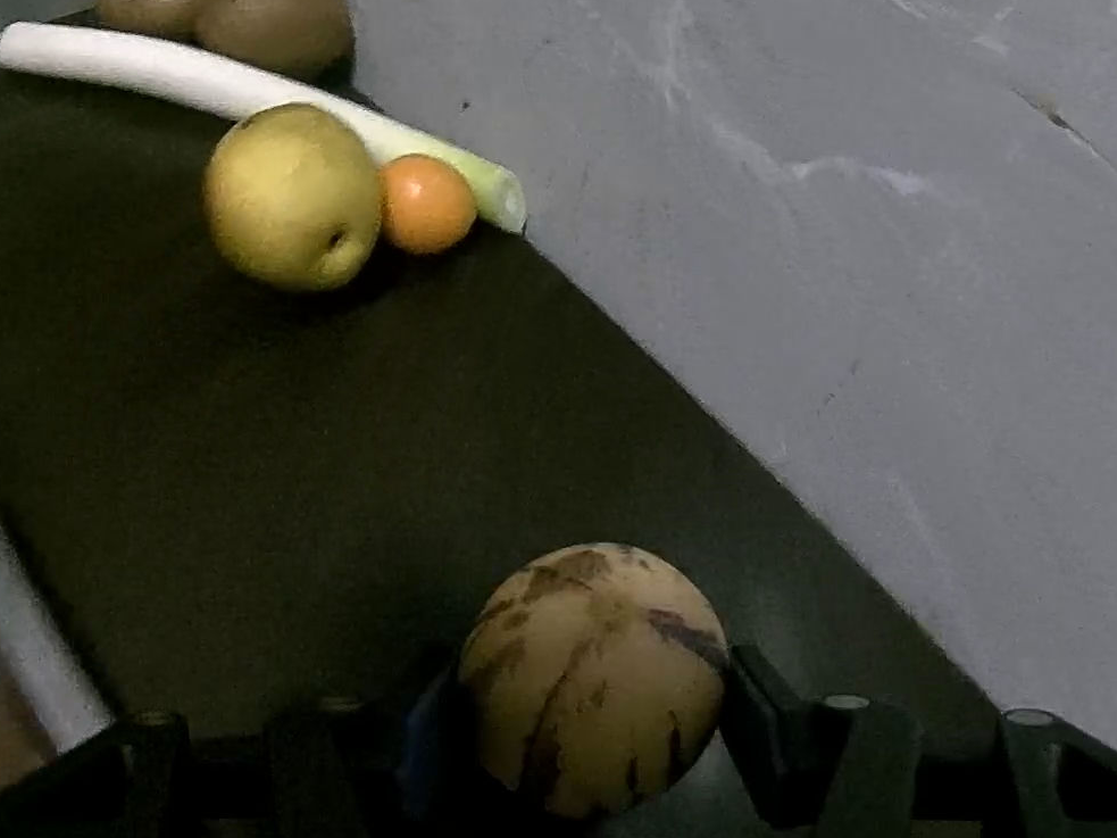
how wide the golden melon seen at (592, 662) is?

roughly 45 millimeters

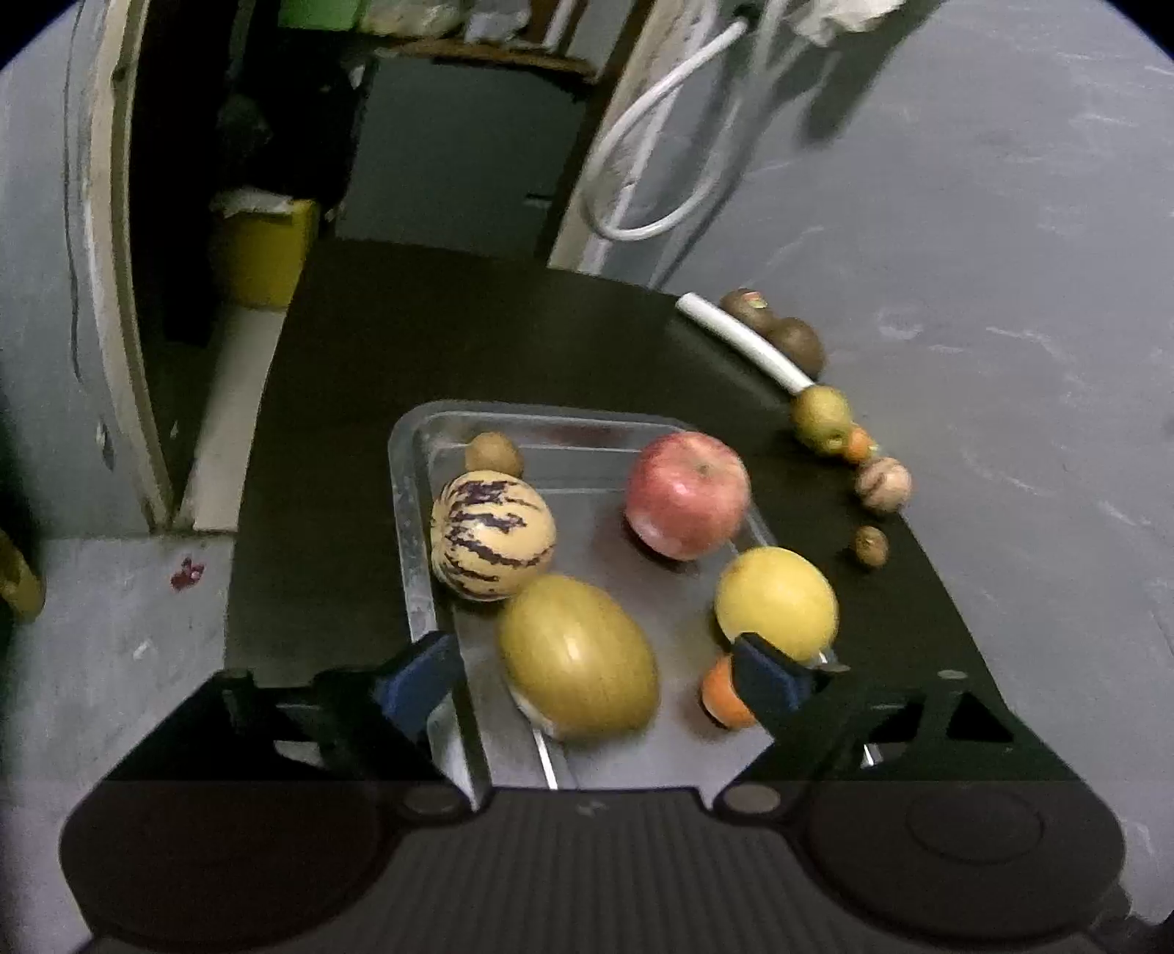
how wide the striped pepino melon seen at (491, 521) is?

roughly 49 millimeters

